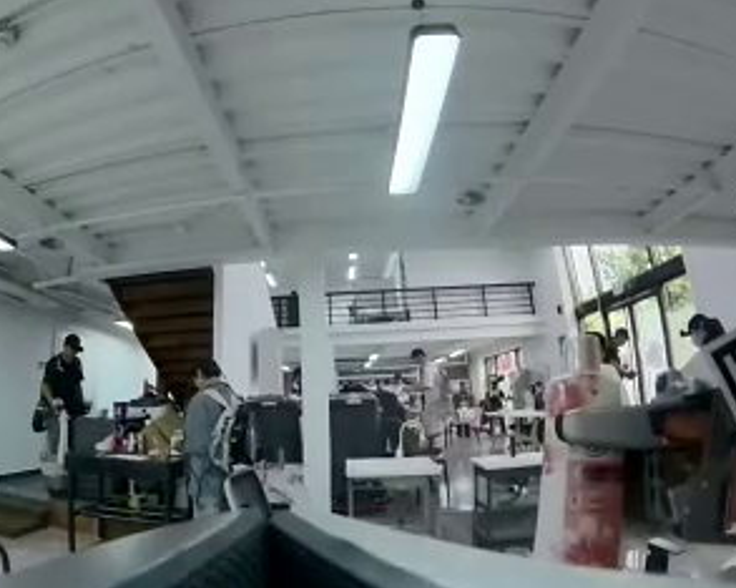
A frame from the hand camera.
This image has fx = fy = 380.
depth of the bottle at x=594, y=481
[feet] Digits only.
0.8
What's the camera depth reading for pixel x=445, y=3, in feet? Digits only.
5.0
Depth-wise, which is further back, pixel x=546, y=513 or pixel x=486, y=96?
pixel x=486, y=96
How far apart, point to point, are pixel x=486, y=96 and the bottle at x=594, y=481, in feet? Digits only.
7.8
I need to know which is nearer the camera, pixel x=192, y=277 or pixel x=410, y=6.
pixel x=410, y=6
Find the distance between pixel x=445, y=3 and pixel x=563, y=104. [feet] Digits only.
3.0
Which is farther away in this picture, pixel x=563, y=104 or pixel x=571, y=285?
pixel x=571, y=285
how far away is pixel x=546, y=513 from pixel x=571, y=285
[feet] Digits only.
16.9
